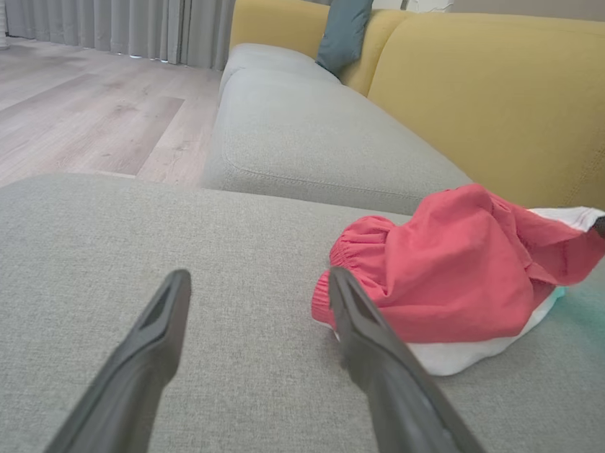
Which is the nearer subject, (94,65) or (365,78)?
(365,78)

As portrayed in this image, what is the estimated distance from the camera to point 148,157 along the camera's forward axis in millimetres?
1337

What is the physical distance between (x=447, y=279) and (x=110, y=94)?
2259 millimetres

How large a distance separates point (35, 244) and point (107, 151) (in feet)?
3.957

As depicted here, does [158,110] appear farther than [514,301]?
Yes

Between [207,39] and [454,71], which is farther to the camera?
[207,39]

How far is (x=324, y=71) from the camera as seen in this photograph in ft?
5.934

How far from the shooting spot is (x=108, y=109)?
1.740 meters

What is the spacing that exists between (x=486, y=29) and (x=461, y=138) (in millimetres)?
288

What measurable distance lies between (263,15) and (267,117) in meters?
2.127

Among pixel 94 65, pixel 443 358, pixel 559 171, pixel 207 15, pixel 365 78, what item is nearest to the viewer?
pixel 443 358

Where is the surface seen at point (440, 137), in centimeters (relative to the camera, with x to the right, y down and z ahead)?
(36.6, -23.9, 101.5)

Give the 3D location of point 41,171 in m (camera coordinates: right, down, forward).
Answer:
(-0.847, -0.185, 1.054)

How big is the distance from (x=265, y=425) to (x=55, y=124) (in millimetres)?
1707

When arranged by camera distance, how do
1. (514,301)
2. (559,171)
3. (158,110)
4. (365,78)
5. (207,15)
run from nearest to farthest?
1. (514,301)
2. (559,171)
3. (365,78)
4. (158,110)
5. (207,15)

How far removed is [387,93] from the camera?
139.9 cm

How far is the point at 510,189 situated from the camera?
0.750m

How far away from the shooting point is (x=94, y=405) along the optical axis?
0.058 meters

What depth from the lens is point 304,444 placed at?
177 mm

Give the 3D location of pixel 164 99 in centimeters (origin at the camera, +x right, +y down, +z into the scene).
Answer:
(-84.3, -78.1, 211.8)

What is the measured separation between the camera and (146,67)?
285.0cm

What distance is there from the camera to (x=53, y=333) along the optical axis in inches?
7.62

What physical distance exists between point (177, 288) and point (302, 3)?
293.8 centimetres
